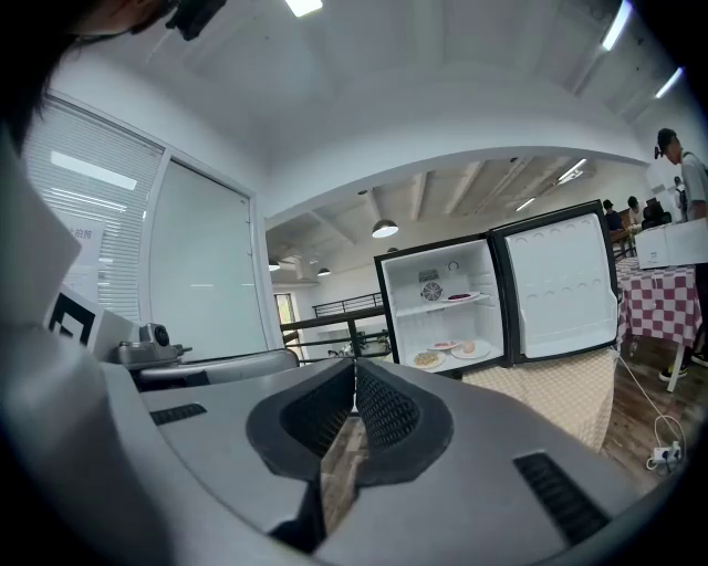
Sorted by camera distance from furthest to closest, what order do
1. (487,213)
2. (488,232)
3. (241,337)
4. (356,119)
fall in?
(487,213) > (356,119) > (241,337) > (488,232)

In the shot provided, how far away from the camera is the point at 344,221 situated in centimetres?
476.7

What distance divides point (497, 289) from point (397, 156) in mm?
1468

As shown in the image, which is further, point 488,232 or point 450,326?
point 450,326

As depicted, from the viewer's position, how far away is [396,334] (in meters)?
0.546

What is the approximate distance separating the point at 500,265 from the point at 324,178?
166.5cm

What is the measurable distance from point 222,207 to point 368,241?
441.4 centimetres

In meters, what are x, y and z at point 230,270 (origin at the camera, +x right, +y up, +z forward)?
(-1.058, 0.047, 1.230)

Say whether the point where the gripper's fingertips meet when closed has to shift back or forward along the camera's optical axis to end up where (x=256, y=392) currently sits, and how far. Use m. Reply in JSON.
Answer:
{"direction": "back", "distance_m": 0.059}

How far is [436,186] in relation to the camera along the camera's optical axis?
12.043ft

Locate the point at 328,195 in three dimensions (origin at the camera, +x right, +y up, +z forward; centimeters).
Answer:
(-27.8, 81.0, 157.9)

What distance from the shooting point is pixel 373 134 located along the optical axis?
1.445 metres

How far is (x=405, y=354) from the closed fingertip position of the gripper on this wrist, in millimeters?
675

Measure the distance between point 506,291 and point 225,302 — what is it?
1.665m

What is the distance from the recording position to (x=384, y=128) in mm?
1414

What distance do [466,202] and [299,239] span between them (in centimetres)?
501.6

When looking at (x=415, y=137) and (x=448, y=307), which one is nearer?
(x=448, y=307)

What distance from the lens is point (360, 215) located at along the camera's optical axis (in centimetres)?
459.8

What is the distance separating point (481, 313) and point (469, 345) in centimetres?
14.7

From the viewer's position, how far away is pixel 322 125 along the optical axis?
1630mm

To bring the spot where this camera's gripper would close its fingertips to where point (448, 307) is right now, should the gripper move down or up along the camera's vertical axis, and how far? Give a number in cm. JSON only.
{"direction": "down", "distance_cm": 9.2}

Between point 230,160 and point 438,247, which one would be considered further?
point 230,160

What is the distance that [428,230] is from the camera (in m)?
4.964

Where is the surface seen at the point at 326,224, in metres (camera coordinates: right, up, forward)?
(-0.791, 1.395, 4.455)

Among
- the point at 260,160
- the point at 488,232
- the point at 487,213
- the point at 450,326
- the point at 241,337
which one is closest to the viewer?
the point at 488,232

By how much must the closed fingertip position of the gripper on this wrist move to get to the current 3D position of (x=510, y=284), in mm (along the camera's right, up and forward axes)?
(485, 25, 304)

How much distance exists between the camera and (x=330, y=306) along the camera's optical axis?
5.299 meters
